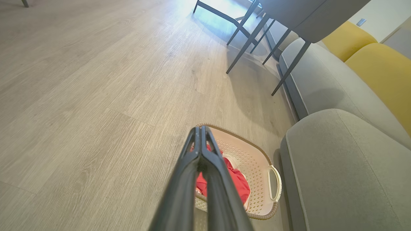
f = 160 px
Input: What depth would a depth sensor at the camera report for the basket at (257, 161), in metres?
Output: 0.560 metres
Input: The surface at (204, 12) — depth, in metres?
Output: 1.764 metres
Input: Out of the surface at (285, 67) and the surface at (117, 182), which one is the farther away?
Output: the surface at (285, 67)
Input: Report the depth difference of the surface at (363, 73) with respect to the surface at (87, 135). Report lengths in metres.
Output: 0.976 metres
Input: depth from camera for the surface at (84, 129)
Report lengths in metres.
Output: 0.497 metres
